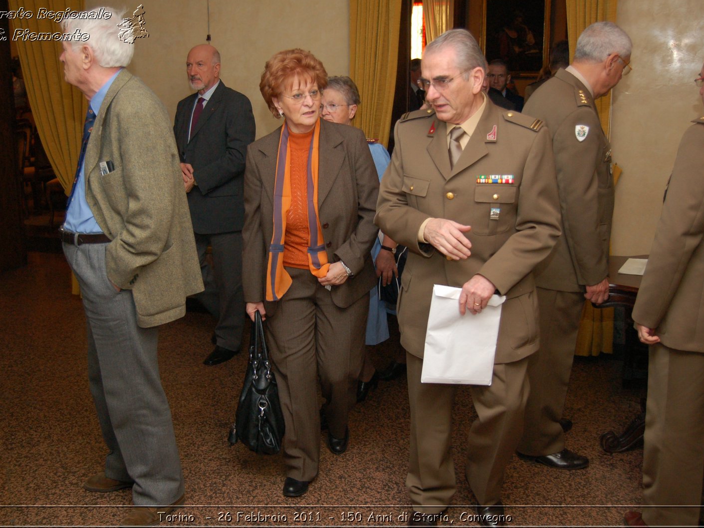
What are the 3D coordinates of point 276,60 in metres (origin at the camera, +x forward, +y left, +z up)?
(2.79, 0.32, 0.87)

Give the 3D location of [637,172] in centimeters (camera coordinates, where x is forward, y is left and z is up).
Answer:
(437, -188, 60)

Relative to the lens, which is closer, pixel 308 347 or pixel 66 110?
pixel 308 347

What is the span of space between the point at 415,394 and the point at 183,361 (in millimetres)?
2342

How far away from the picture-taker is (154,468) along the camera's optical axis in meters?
2.68

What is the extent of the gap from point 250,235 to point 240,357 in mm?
1859

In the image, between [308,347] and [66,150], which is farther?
[66,150]

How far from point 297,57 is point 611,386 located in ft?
9.09

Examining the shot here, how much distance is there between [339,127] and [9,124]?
16.7 feet

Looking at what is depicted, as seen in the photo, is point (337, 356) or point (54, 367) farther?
point (54, 367)

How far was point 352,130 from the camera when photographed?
2.98 metres

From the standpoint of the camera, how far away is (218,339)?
14.8ft

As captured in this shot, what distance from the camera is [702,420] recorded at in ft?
7.91

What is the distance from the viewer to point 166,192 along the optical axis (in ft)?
7.79

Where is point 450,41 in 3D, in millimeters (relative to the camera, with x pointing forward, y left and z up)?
(2338, -349, 791)

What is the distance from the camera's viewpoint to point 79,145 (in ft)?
18.8

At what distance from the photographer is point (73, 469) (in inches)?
123

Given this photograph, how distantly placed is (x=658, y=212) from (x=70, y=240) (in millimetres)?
3658

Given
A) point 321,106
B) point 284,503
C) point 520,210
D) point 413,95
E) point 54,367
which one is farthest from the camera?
point 413,95

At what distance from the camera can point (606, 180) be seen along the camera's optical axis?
3.06m

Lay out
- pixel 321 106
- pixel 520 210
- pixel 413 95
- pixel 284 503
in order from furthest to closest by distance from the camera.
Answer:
1. pixel 413 95
2. pixel 321 106
3. pixel 284 503
4. pixel 520 210

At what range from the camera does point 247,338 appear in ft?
16.4

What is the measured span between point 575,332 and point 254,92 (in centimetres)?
344
